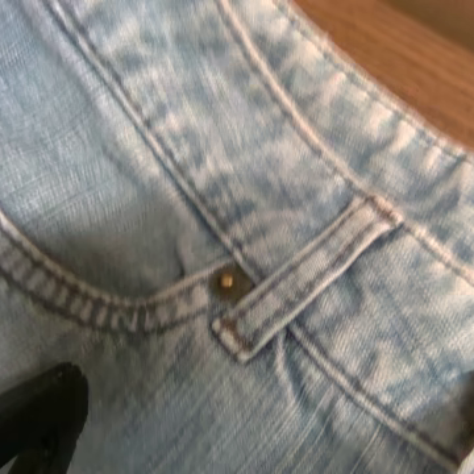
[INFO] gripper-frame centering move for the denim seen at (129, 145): Left by 6.4 centimeters; up by 3.1 centimeters
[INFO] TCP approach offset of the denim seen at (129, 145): 9.7 centimeters
